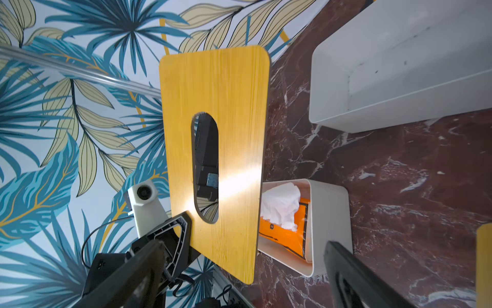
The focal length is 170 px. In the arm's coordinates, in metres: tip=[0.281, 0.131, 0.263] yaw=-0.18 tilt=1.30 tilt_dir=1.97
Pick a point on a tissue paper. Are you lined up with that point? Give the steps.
Tissue paper: at (279, 205)
Going straight down, the gripper lands at: (443, 250)
Gap right in the picture ≈ -0.171 m
Gap up in the picture ≈ 0.067 m
Picture right, in the arm's axes = (cos(yaw), sin(yaw)) = (cos(-0.18), sin(-0.18)) = (0.984, -0.179)
Picture up, in the arm's axes = (-sin(yaw), cos(yaw)) = (0.179, 0.984)
Move = gap right × picture right + gap up × picture up = -0.171 × (0.984, -0.179) + 0.067 × (0.179, 0.984) = (-0.156, 0.097) m
Target = tip + move = (0.281, 0.131) + (-0.156, 0.097) = (0.125, 0.228) m
Distance to move = √((-0.156)² + 0.097²) = 0.184 m
Lined up (within 0.02 m)? 0.184 ≥ 0.02, so no
